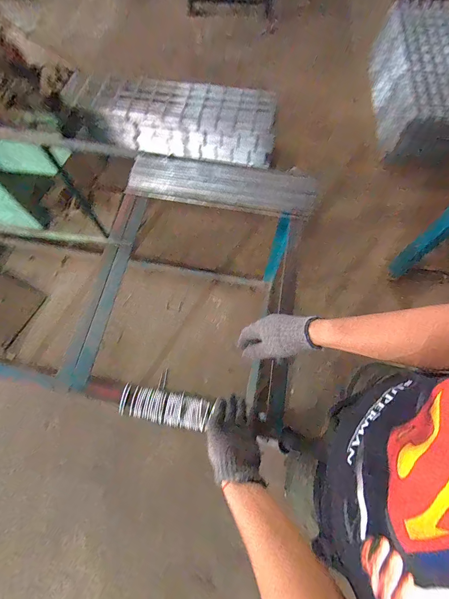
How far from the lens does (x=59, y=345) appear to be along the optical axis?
1.55m

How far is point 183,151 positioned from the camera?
6.039ft

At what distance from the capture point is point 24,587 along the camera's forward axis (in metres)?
1.17

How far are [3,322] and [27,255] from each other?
41.3cm

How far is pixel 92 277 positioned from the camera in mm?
1707

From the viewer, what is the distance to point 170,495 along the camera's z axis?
1.30 meters

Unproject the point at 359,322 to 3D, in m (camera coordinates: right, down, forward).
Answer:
(0.204, 0.035, 0.426)

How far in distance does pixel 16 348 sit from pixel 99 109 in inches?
57.42

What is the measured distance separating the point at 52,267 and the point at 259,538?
71.36 inches

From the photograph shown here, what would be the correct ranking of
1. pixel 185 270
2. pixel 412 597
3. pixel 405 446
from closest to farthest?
1. pixel 412 597
2. pixel 405 446
3. pixel 185 270

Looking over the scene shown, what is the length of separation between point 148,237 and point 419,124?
212.5 centimetres

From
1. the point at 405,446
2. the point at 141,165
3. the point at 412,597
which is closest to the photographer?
the point at 412,597

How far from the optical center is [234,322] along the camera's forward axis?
5.311 ft

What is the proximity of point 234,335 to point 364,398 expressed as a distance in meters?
1.09

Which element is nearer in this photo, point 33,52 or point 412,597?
point 412,597

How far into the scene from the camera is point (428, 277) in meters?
1.71

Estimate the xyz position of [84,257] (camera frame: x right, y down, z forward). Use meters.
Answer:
(-0.868, -0.259, 1.748)

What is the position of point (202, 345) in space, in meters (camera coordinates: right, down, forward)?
(-0.125, 0.261, 1.612)

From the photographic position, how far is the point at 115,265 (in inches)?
60.68

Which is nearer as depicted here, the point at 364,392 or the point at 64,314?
the point at 364,392

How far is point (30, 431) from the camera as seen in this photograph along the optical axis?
4.303 feet

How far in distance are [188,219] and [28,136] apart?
0.81 m

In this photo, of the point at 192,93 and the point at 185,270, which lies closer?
the point at 185,270
